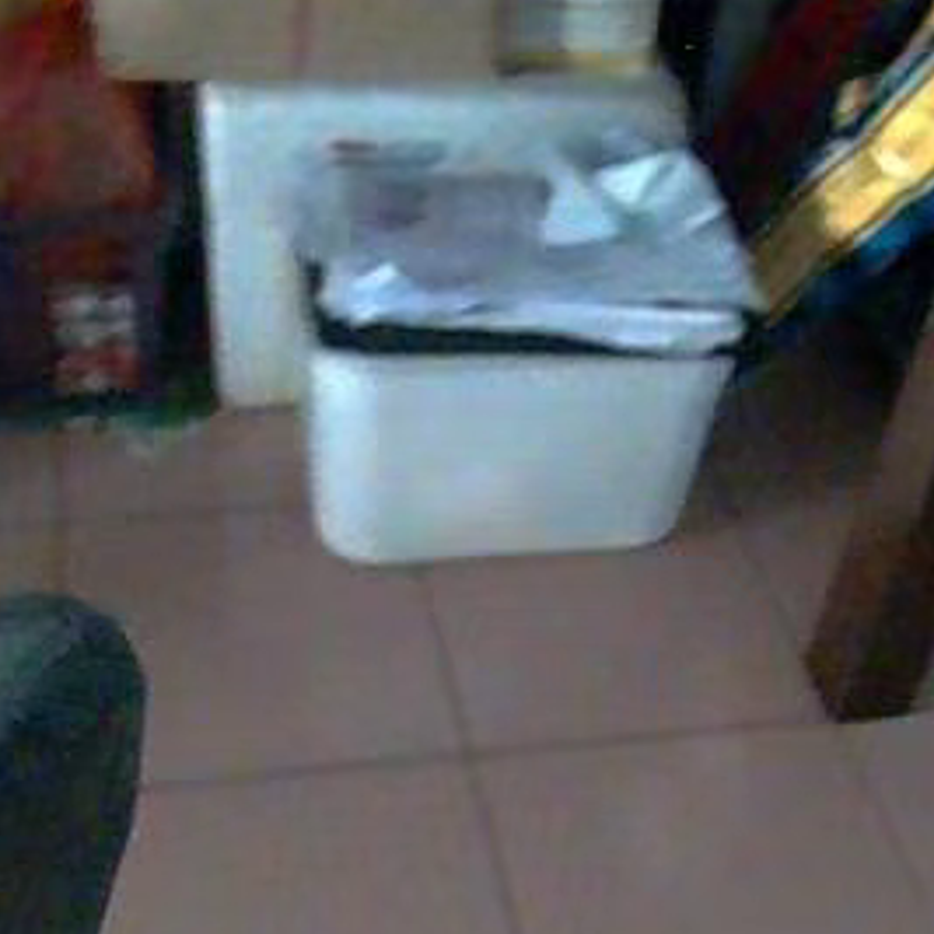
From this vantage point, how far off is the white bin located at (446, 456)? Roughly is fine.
Approx. 0.98 m
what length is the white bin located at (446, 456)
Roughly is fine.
Approx. 0.28 m
